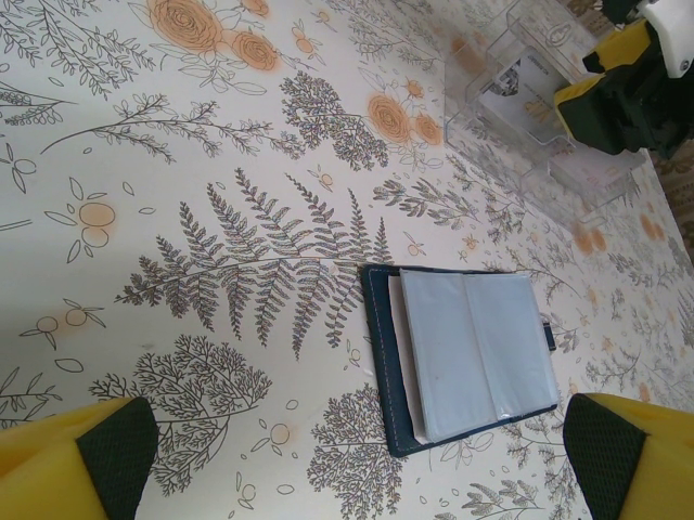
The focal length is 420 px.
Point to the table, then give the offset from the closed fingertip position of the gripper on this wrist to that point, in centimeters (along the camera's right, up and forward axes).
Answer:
[217, 163], offset (-7.0, 8.4, 12.1)

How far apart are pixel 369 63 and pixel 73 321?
0.266 meters

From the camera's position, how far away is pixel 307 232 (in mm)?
233

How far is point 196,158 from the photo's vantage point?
0.209m

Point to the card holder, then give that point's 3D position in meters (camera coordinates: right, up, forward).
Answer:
[466, 363], at (0.070, -0.062, 0.255)

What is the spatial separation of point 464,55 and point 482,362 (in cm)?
31.3

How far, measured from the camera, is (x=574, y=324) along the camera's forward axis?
0.371 metres

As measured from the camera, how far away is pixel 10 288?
148 millimetres

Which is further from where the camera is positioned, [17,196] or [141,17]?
[141,17]

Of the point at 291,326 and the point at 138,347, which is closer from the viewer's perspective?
the point at 138,347

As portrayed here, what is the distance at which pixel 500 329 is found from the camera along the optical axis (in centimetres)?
28.8

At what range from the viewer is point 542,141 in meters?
0.379

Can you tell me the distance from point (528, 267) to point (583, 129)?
0.378 feet

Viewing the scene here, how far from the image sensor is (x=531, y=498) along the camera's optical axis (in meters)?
0.266

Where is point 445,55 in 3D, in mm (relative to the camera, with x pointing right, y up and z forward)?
(89, 194, 397)

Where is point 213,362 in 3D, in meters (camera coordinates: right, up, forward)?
(-0.059, -0.044, 0.181)

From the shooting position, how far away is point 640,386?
40.6 centimetres

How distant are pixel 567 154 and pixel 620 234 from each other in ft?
0.627
